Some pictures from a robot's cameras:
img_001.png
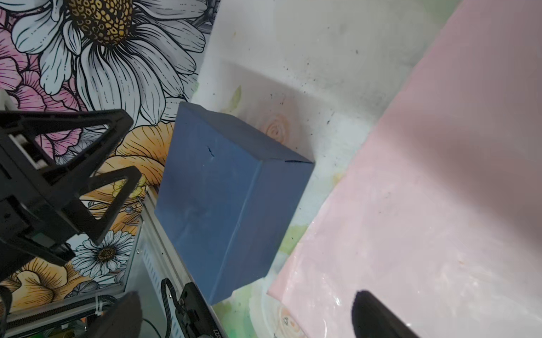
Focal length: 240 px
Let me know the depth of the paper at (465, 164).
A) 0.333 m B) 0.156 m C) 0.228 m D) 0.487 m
B
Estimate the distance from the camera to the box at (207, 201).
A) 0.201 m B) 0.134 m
A
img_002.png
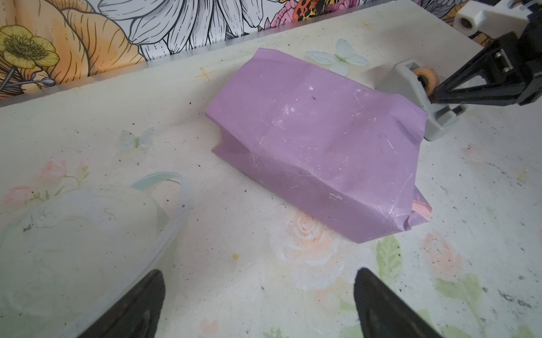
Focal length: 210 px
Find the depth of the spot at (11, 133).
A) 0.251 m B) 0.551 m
A
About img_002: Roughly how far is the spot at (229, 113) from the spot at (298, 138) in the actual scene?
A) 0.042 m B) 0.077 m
B
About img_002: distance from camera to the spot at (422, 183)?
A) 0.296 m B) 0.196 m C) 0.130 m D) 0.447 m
A
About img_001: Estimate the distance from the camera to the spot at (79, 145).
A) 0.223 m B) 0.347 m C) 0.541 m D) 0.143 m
B
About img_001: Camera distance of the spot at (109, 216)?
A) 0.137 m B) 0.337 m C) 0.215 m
C
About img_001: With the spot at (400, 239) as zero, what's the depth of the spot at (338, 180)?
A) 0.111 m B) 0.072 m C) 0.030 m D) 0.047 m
C
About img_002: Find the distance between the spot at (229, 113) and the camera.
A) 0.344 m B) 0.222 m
B
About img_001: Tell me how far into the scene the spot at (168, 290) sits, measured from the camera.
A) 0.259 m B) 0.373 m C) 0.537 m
B
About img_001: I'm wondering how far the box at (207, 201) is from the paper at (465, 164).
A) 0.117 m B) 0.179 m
B
